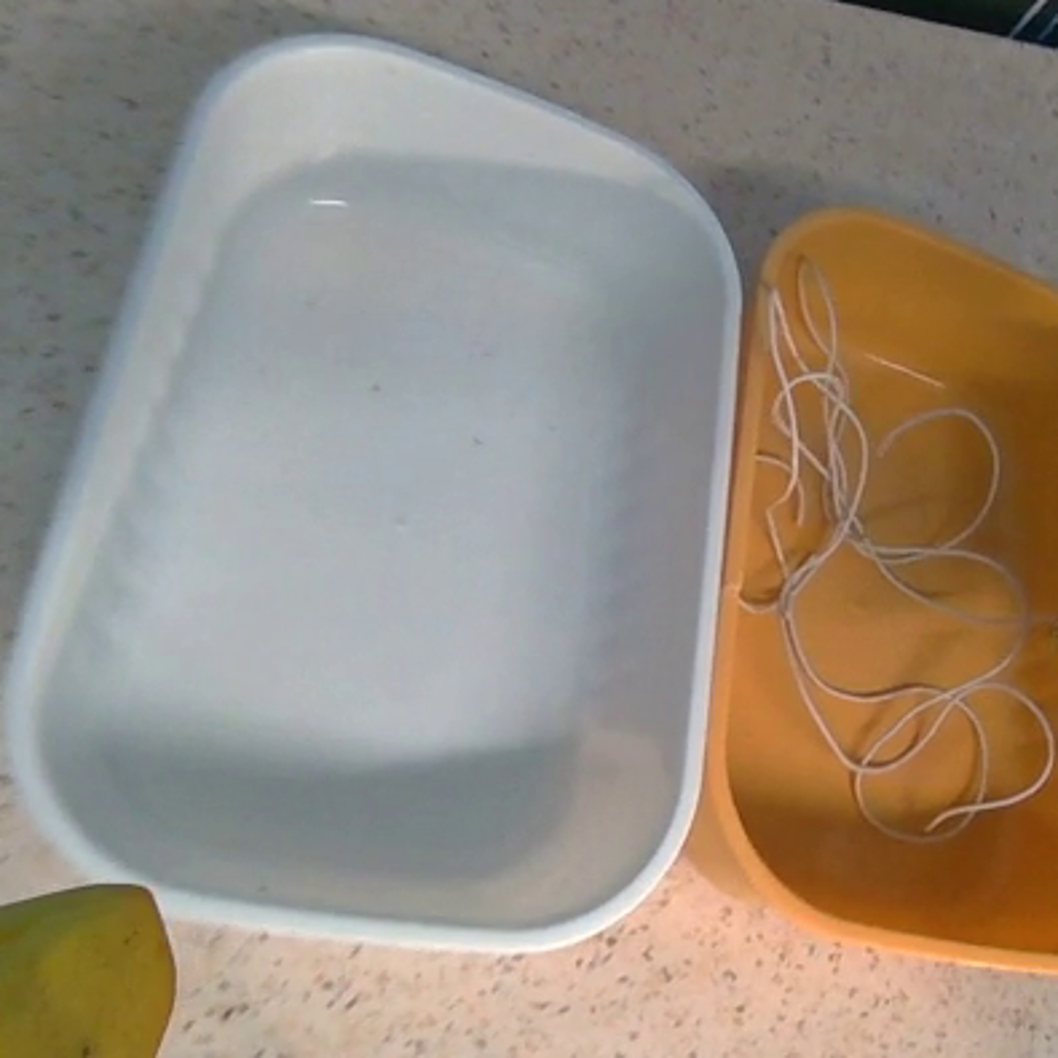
From where the picture was taken, the white tray at (x=387, y=491) is about 0.329 meters away.
The white tray at (x=387, y=491) is approximately 0.164 meters in width.
